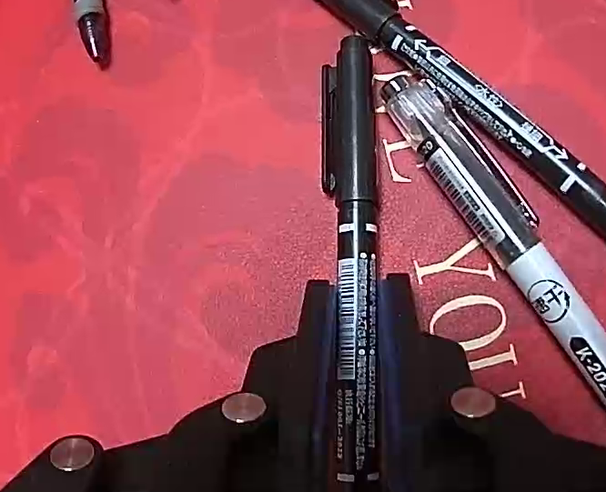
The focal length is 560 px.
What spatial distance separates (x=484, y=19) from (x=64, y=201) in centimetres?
13.3

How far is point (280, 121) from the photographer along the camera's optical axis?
14.6cm

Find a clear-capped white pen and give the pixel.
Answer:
(491, 212)

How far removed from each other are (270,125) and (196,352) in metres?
0.06

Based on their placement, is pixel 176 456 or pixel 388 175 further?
pixel 388 175

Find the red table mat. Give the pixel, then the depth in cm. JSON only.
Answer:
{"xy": [99, 267], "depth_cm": 14.7}

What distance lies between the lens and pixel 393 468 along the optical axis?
0.08m

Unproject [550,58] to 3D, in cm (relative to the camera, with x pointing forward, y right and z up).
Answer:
(13.5, 6.7, 5.0)

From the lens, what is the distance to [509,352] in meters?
0.12

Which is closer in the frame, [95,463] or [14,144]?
[95,463]

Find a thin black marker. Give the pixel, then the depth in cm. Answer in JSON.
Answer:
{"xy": [354, 229], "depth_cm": 12.8}

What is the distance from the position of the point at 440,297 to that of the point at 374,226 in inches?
0.90

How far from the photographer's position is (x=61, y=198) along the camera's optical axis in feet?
0.51

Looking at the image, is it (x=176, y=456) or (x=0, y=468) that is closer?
(x=176, y=456)

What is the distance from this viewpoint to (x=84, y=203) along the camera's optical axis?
0.15m

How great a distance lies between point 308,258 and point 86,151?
0.248 ft

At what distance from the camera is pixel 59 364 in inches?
5.66

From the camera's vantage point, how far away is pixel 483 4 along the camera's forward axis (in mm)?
142

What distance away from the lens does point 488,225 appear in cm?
12.1

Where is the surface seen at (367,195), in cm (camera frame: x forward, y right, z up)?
(13.0, 1.5, 1.2)
